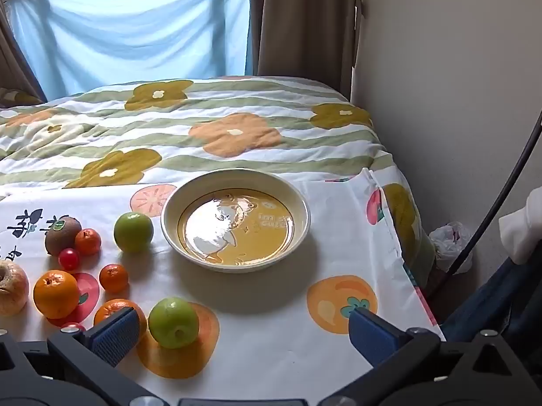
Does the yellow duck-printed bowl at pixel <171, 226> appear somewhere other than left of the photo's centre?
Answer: no
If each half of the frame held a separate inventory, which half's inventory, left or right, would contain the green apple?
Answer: left
